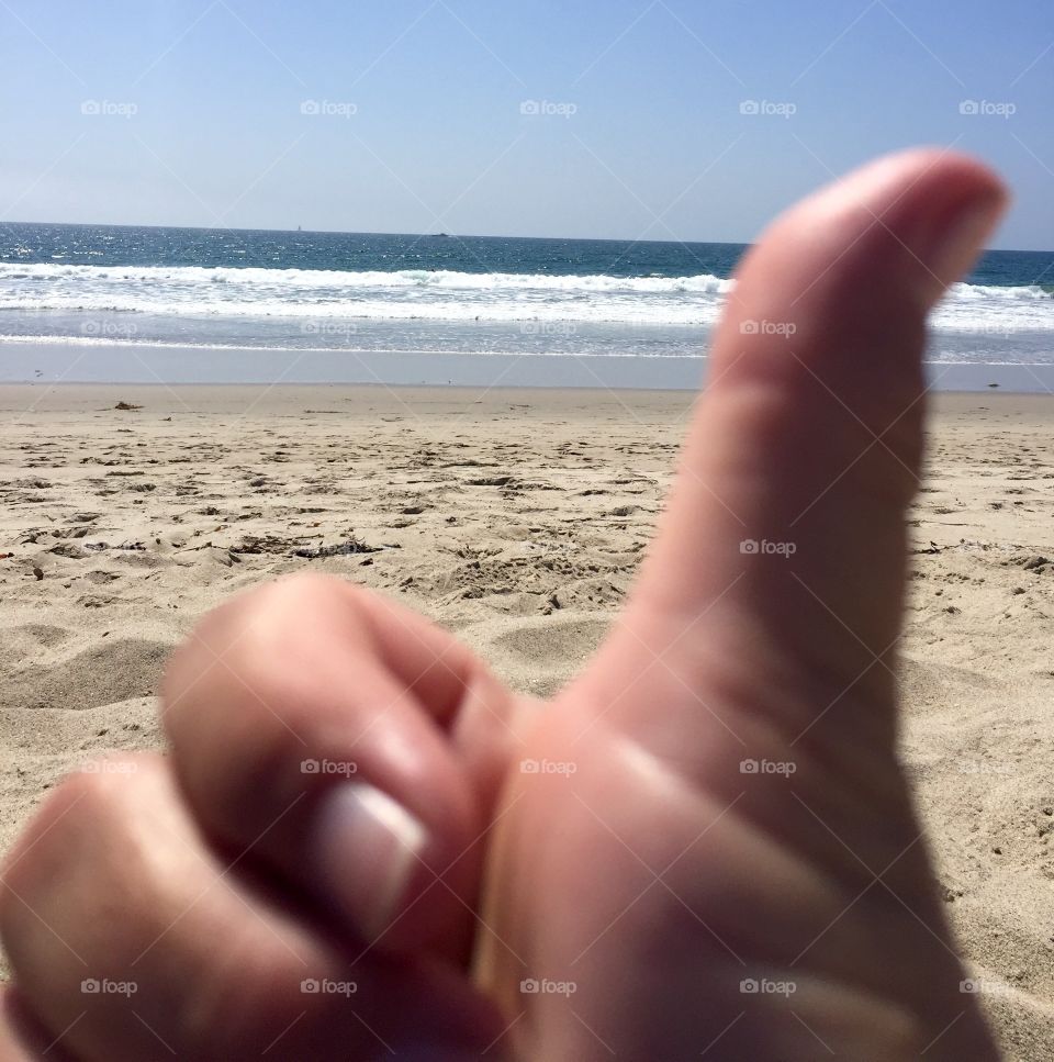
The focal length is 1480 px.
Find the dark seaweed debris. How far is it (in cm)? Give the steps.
Location: (336, 549)
Opposite edges: (293, 554), (378, 546)
Apparent size = √((378 − 293)² + (554 − 546)²) = 85 px
Real size ≈ 25.0 cm
Depth = focal length × real size / apparent size = 1480 × 25.0 / 85 = 435.3 cm
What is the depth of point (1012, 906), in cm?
212.0
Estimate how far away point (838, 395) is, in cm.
98.4
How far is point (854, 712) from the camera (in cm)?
101.3
